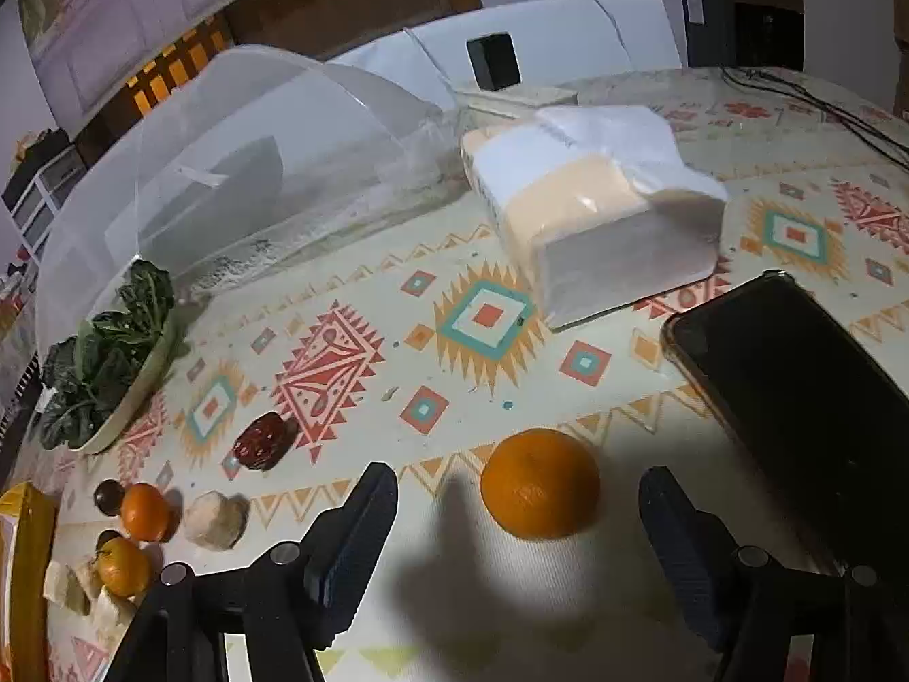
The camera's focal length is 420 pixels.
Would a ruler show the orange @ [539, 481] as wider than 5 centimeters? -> No.
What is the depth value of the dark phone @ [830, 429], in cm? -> 11.4 centimeters.
